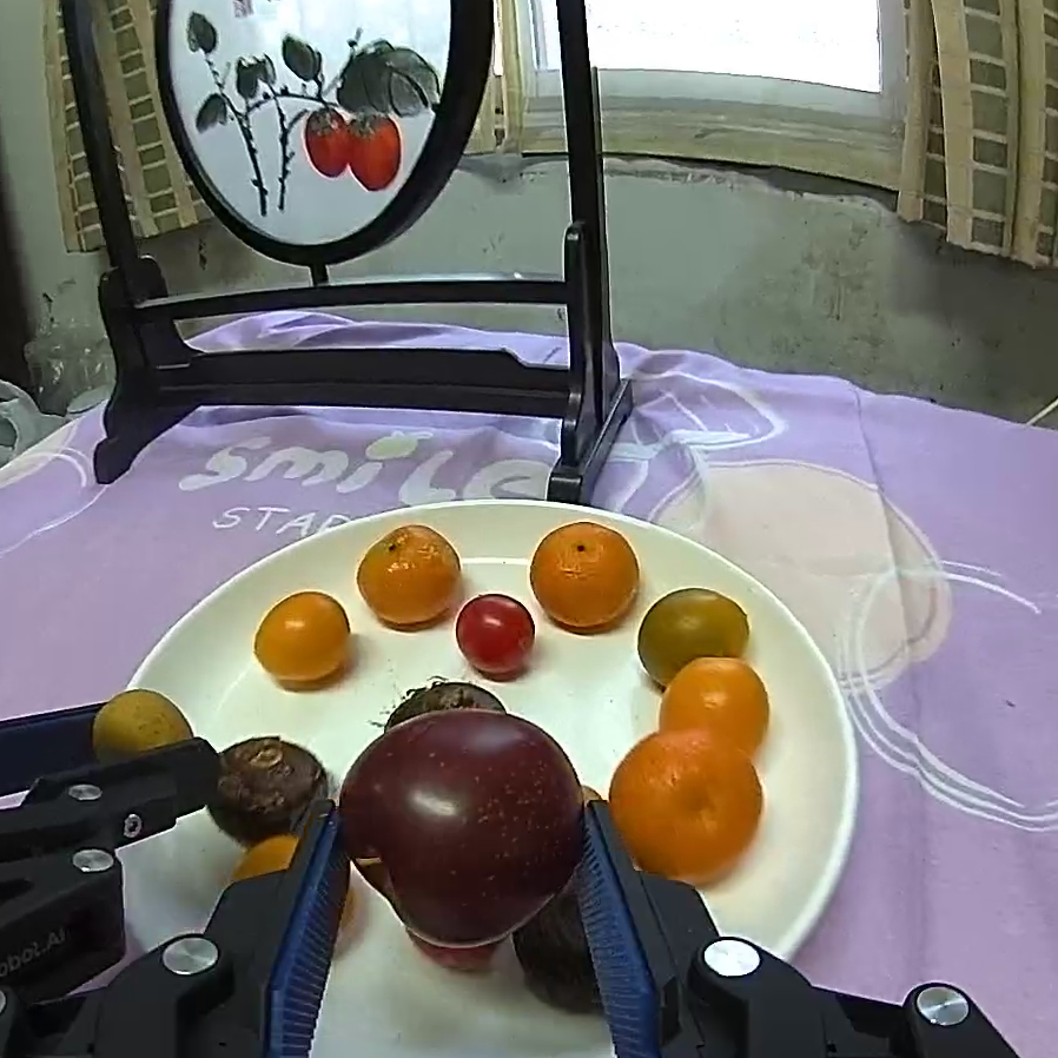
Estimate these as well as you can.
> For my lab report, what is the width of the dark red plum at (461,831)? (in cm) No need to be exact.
4 cm
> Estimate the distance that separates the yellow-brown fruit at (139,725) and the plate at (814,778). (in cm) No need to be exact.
20 cm
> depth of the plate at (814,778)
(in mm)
209 mm
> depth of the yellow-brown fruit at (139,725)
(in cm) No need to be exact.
17 cm
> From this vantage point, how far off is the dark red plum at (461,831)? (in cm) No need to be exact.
10 cm
